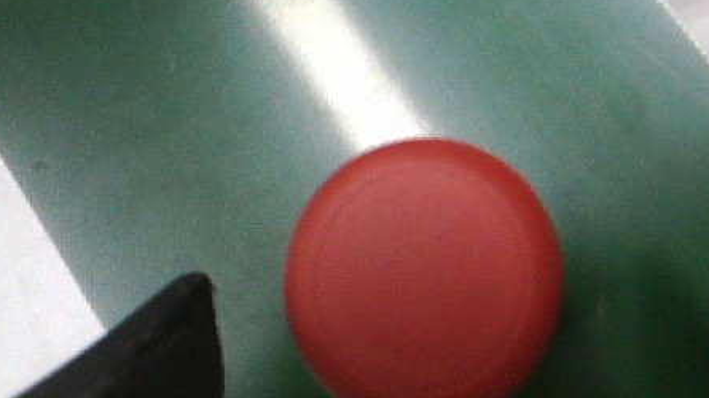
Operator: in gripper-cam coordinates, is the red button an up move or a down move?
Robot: Up
